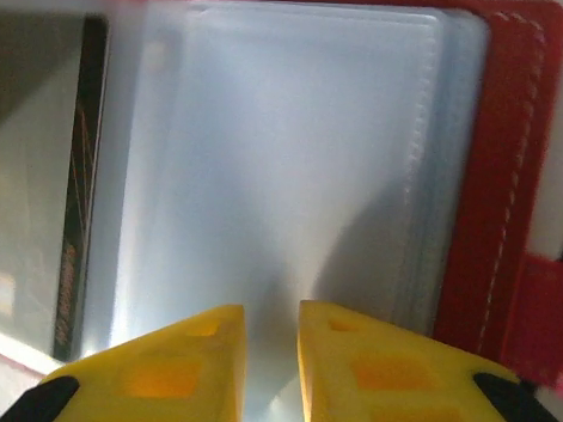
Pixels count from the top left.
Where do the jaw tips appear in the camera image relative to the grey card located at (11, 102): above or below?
below
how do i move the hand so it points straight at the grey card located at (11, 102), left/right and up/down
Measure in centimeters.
6.8 to the left / 3.0 up
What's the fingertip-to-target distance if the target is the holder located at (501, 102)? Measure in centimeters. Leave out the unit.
6.0
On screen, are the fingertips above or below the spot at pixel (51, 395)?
above
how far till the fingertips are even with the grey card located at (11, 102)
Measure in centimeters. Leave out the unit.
4.8
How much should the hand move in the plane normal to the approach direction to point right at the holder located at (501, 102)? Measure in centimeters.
3.9 to the right / 4.4 up
